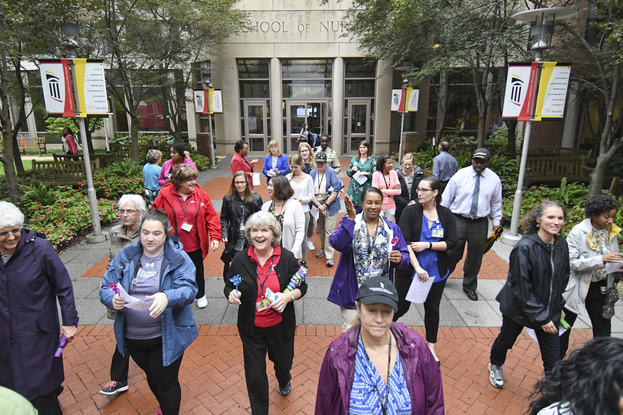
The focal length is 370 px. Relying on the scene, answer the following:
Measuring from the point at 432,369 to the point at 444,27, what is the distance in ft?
38.5

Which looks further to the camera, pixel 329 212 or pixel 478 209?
pixel 329 212

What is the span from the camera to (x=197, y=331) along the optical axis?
3.11 metres

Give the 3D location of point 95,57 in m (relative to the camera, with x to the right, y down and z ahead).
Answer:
(-7.18, -5.01, 12.46)

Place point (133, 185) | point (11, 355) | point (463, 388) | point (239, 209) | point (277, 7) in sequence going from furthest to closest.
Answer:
point (277, 7) → point (133, 185) → point (239, 209) → point (463, 388) → point (11, 355)

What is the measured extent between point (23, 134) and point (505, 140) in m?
30.5

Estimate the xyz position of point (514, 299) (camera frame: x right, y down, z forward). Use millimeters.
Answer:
(1783, 809, 3283)

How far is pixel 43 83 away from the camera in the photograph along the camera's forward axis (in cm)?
708

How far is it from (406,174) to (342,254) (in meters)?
3.56

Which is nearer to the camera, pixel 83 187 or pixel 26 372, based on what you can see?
pixel 26 372

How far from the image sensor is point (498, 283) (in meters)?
5.95

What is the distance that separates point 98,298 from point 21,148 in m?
24.9

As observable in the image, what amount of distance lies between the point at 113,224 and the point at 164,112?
29.3 ft

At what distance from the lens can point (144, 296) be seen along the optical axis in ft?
9.46

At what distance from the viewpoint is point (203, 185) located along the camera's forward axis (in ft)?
42.7

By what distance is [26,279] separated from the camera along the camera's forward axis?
2.74 metres

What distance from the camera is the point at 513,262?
10.7ft

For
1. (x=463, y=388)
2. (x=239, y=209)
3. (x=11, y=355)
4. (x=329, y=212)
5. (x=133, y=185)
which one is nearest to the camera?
(x=11, y=355)

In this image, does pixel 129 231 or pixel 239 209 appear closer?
pixel 129 231

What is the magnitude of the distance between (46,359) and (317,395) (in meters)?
2.19

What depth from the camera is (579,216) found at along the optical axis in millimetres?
7777

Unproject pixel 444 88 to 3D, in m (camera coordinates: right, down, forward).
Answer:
(5.67, -5.06, 15.95)

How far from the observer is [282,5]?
60.0 ft
